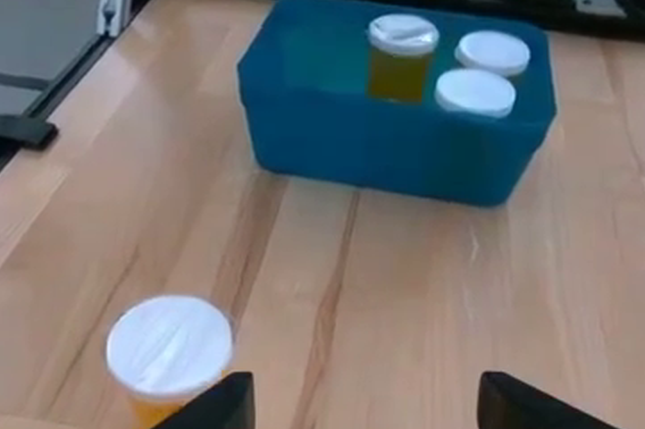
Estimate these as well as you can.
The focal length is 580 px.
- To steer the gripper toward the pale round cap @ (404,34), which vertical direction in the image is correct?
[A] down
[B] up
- [B]
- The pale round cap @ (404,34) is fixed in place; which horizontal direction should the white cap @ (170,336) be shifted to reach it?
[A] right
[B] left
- [A]
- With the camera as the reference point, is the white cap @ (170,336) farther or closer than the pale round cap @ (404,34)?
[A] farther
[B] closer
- [B]
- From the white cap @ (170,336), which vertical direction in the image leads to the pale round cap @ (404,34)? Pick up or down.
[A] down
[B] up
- [B]
